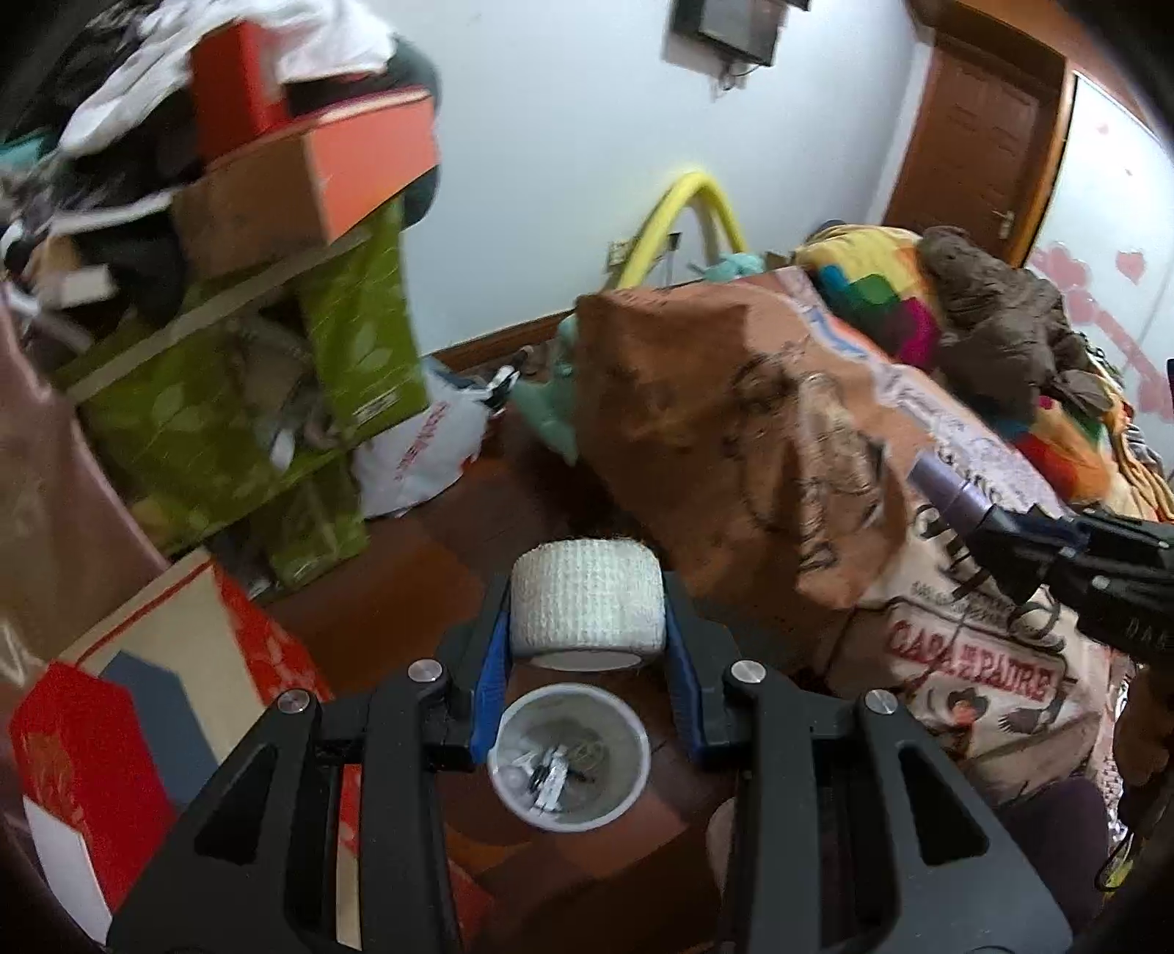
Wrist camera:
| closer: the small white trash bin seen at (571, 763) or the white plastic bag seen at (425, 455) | small white trash bin |
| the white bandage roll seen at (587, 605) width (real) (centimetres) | 3.5 |
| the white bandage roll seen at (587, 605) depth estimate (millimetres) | 91 |
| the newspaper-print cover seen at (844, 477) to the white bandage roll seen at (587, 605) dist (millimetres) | 394 |
